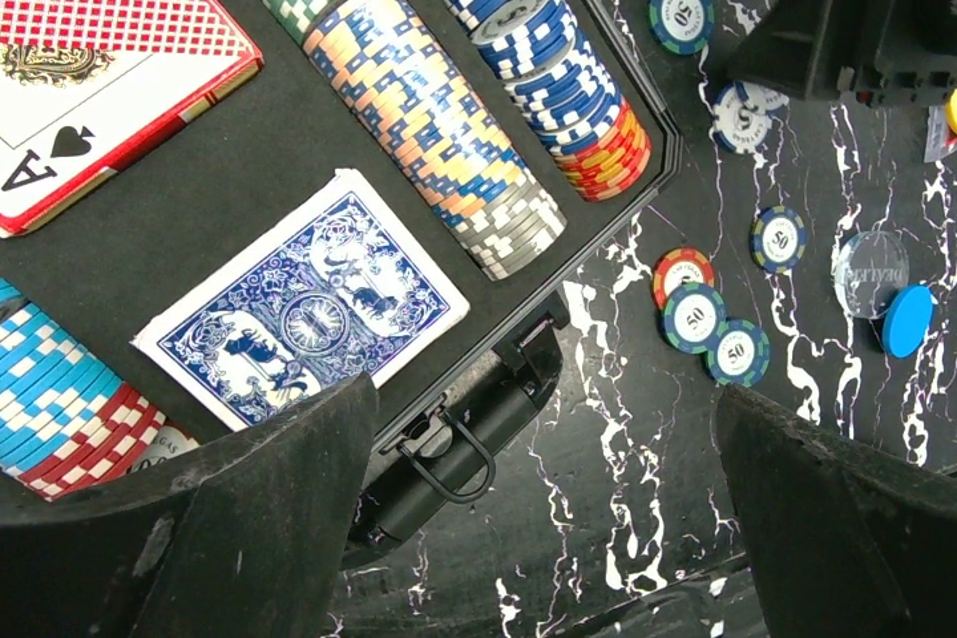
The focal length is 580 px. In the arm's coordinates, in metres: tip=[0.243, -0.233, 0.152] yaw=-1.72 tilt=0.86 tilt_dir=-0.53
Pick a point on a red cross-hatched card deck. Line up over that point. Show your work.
Red cross-hatched card deck: at (116, 67)
Where the gripper would land: (460, 350)
Offset right in the image ≈ -0.105 m
Offset up in the image ≈ 0.090 m
Image right, in the arm's axes = (cos(yaw), sin(yaw)) = (cos(-1.72), sin(-1.72)) = (-0.149, -0.989)
Image up, in the arm's axes = (-sin(yaw), cos(yaw)) = (0.989, -0.149)
Move = offset right × image right + offset up × image up = -0.105 × (-0.149, -0.989) + 0.090 × (0.989, -0.149) = (0.105, 0.090) m
New position = tip + move = (0.243, -0.233) + (0.105, 0.090) = (0.348, -0.143) m
Length of the move = √(0.105² + 0.090²) = 0.138 m
Lined up before moving (within 0.02 m)? 0.138 ≥ 0.02, so no
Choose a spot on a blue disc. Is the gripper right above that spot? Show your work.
Blue disc: at (911, 306)
Where the gripper would land: (460, 350)
Offset right in the image ≈ 0.314 m
Offset up in the image ≈ 0.006 m
Image right, in the arm's axes = (cos(yaw), sin(yaw)) = (cos(-1.72), sin(-1.72)) = (-0.149, -0.989)
Image up, in the arm's axes = (-sin(yaw), cos(yaw)) = (0.989, -0.149)
Move = offset right × image right + offset up × image up = 0.314 × (-0.149, -0.989) + 0.006 × (0.989, -0.149) = (-0.041, -0.311) m
New position = tip + move = (0.243, -0.233) + (-0.041, -0.311) = (0.202, -0.544) m
Length of the move = √((-0.041)² + (-0.311)²) = 0.314 m
Lined up (within 0.02 m)? 0.314 ≥ 0.02, so no
